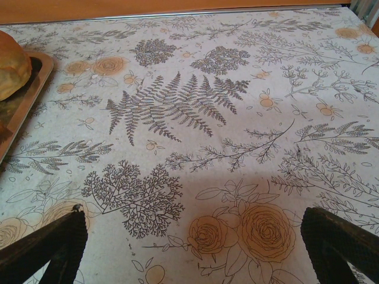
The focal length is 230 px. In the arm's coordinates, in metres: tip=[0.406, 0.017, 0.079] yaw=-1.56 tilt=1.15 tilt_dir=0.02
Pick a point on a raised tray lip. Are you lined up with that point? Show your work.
Raised tray lip: at (29, 89)
Spot straight below the gripper: (197, 260)
Error right in the picture ≈ -0.173 m
Error up in the picture ≈ 0.163 m
Picture right, in the arm's axes = (cos(yaw), sin(yaw)) = (cos(-1.56), sin(-1.56)) = (0.011, -1.000)
Picture up, in the arm's axes = (-sin(yaw), cos(yaw)) = (1.000, 0.011)
Move = error right × picture right + error up × picture up = -0.173 × (0.011, -1.000) + 0.163 × (1.000, 0.011) = (0.161, 0.175) m
New position = tip + move = (0.406, 0.017) + (0.161, 0.175) = (0.567, 0.192) m
Distance to move = √(0.161² + 0.175²) = 0.238 m
Lined up (within 0.02 m)? 0.238 ≥ 0.02, so no
